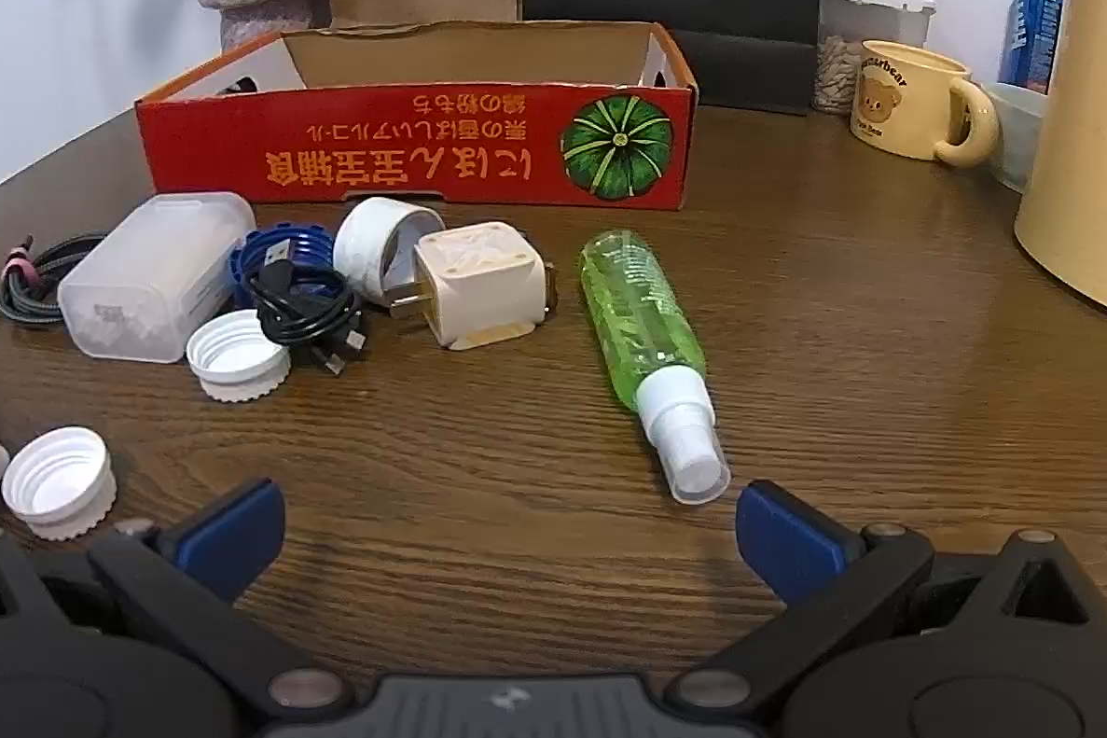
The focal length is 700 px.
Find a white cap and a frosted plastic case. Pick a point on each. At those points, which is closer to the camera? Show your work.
White cap: at (674, 407), depth: about 19.7 cm
Frosted plastic case: at (156, 281), depth: about 24.5 cm
Compare the depths: 19.7 < 24.5
Closer to the camera: white cap
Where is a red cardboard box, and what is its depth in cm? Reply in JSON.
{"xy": [466, 112], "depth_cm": 34.7}
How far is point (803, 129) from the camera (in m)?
0.512
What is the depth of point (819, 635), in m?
0.063
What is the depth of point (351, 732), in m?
0.049
